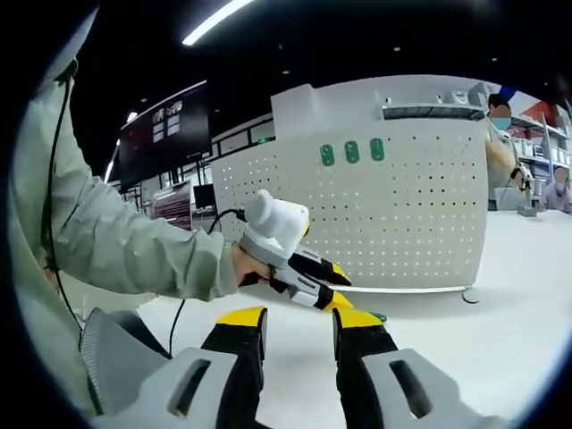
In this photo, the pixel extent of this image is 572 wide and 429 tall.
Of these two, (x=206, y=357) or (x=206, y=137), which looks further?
(x=206, y=137)

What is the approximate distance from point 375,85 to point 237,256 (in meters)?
3.129

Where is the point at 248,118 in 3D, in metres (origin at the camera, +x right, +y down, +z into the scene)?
(-1.079, -2.224, 3.630)

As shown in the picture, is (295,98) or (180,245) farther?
(295,98)

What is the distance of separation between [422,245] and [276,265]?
300 millimetres

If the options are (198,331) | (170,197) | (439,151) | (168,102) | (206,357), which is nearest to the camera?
(206,357)

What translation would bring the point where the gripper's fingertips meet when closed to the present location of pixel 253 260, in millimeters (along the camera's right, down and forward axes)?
(-64, -7, 91)

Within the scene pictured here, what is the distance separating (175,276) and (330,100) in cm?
311.2

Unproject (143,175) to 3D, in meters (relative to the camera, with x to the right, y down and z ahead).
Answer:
(-0.708, -0.204, 0.640)

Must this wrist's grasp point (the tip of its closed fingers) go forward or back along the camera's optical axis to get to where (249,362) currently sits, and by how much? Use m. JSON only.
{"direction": "back", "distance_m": 0.070}

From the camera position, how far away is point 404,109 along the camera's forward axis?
5.780 ft

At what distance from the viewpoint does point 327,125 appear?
2647 millimetres

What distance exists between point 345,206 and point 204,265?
0.956 feet

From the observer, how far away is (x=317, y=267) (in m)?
0.278

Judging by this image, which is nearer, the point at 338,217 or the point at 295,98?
the point at 338,217

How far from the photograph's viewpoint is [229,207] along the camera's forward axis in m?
0.535

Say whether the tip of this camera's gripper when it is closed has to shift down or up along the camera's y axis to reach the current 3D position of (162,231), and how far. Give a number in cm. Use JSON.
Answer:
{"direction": "up", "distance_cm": 4.1}

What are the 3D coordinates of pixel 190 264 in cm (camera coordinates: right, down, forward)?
(-12.5, 5.3, 19.4)

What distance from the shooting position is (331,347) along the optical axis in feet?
0.862

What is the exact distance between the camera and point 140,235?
167mm

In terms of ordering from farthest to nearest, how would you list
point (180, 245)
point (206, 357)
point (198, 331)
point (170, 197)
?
point (170, 197) → point (198, 331) → point (180, 245) → point (206, 357)

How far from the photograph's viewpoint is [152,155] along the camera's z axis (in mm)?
619

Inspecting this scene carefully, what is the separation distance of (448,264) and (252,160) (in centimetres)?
52.6

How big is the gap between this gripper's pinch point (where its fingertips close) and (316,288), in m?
0.110

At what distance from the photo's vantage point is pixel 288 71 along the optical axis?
2.111 m

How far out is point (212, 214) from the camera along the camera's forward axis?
8.236 feet

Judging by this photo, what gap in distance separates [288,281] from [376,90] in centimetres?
307.3
